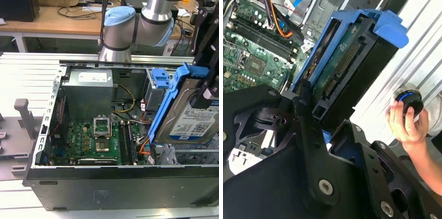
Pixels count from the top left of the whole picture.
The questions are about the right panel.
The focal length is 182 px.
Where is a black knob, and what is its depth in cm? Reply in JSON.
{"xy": [408, 101], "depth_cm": 43.0}
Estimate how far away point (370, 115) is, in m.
0.51
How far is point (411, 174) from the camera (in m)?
0.10
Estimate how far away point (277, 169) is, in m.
0.07
